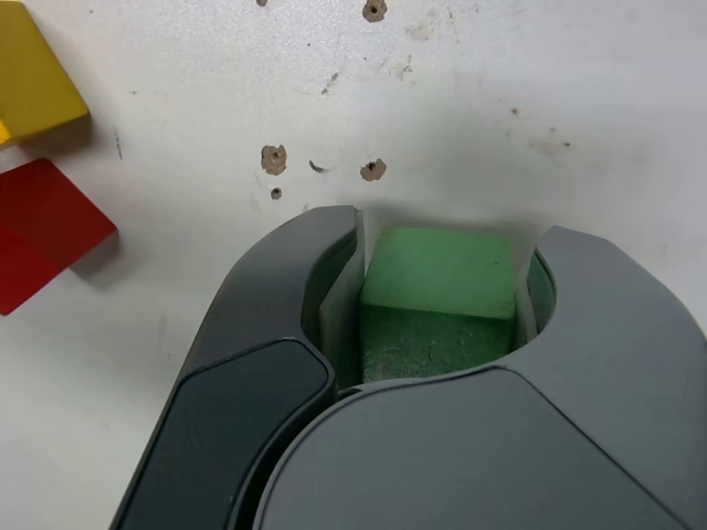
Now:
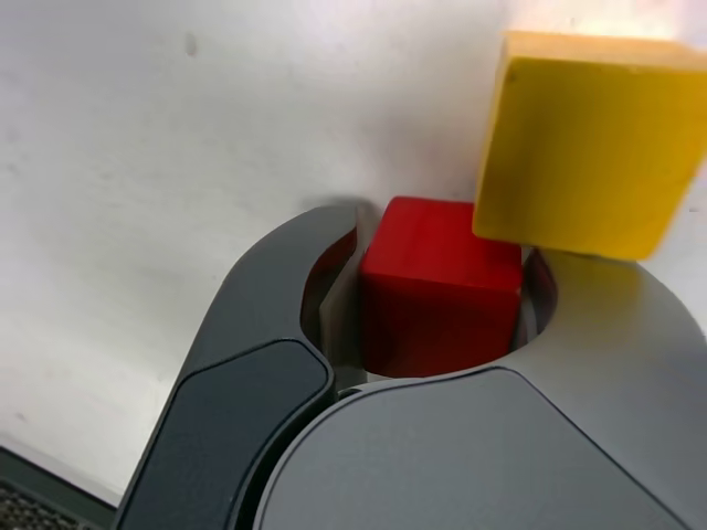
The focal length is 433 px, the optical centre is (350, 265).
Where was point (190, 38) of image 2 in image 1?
out of view
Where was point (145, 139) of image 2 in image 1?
out of view
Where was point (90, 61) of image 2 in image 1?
out of view
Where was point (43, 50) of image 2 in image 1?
out of view
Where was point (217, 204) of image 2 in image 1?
out of view
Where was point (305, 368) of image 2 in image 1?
on the gripper
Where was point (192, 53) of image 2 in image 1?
out of view
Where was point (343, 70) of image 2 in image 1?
out of view
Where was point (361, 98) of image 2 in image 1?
out of view
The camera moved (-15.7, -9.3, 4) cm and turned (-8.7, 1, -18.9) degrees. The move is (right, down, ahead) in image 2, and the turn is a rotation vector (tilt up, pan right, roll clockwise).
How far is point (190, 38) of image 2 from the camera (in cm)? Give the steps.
In image 1: out of view, so can't triangulate
Depth by eye ≈ 12.4 cm
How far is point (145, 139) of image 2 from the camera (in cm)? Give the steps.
In image 1: out of view, so can't triangulate
Depth by eye ≈ 14.7 cm
